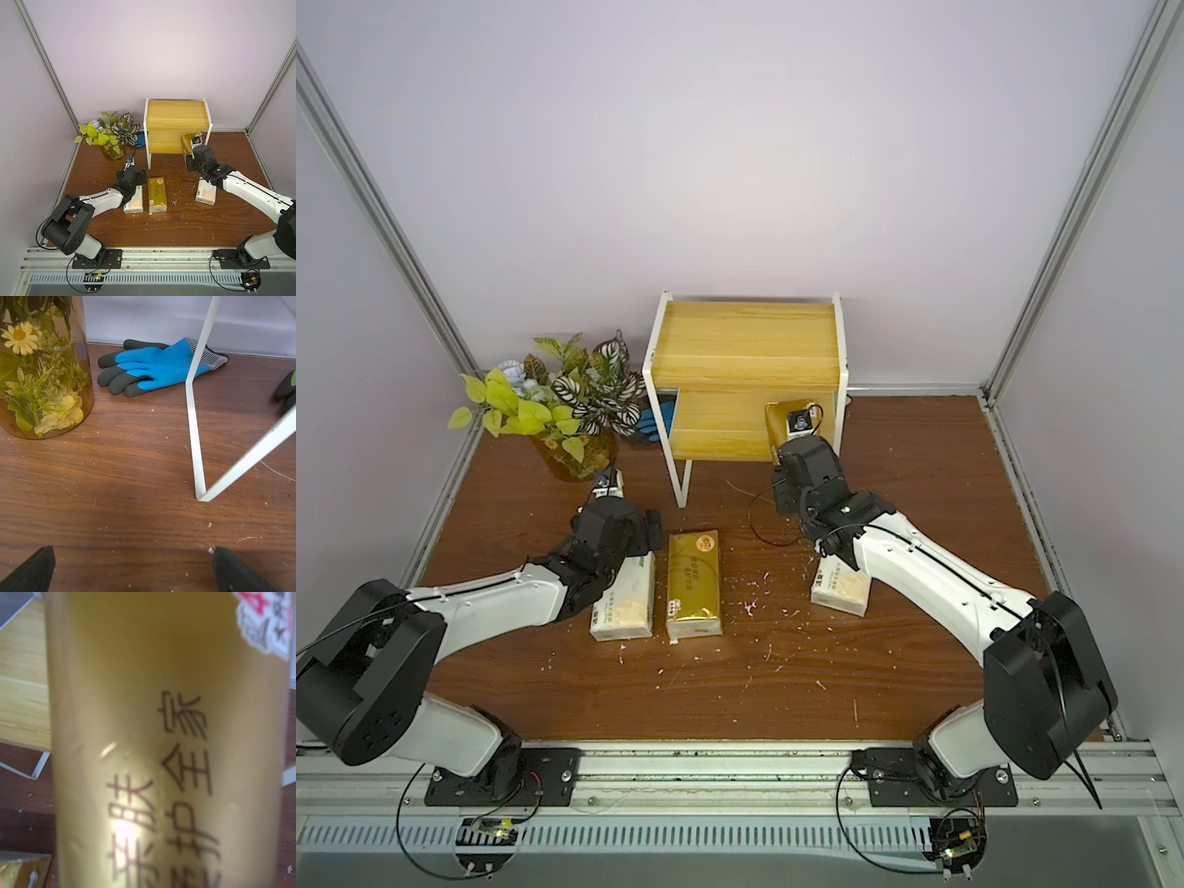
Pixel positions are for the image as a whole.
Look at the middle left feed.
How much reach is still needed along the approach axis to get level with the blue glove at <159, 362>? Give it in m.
0.264 m or so.
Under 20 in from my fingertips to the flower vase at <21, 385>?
yes
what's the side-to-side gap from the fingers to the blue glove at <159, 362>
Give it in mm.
It's 52 mm right.
